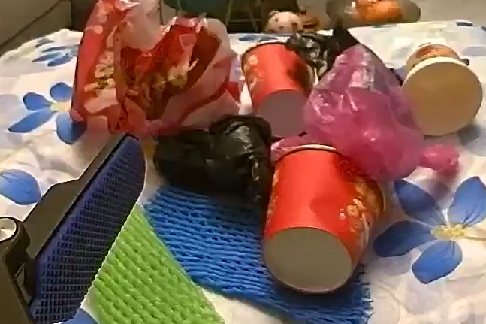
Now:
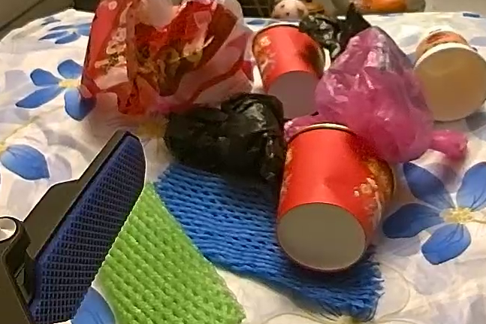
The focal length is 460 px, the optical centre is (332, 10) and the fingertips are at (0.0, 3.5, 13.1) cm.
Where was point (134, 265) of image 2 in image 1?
[122, 290]
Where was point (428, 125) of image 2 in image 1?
[418, 142]
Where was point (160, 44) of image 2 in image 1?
[145, 68]
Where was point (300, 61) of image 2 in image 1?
[289, 79]
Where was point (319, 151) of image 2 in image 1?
[306, 173]
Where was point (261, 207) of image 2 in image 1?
[250, 228]
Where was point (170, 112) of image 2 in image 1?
[159, 134]
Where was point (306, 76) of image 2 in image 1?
[295, 94]
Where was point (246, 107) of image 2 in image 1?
[233, 129]
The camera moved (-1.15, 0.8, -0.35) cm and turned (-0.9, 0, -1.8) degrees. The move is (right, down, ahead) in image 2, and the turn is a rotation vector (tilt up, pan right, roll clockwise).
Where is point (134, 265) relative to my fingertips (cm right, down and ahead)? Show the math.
Same point in image 1: (122, 290)
Lens distortion: too large to triangulate
Depth by eye ≈ 19.9 cm
Right of the camera ≈ -10.5 cm
Down from the camera ≈ 13.5 cm
From the fingertips = (right, down, depth) - fingertips = (-10.5, 13.5, 19.9) - (0.0, 3.5, 13.1) = (-10.5, 10.0, 6.8) cm
Between the fingers? no
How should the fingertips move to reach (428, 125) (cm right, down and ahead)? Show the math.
Same point in image 1: (418, 142)
Lens distortion: too large to triangulate
Depth by eye ≈ 30.5 cm
Right of the camera ≈ 6.6 cm
Down from the camera ≈ 7.9 cm
From the fingertips = (right, down, depth) - fingertips = (6.6, 7.9, 30.5) - (0.0, 3.5, 13.1) = (6.6, 4.4, 17.4) cm
Between the fingers? no
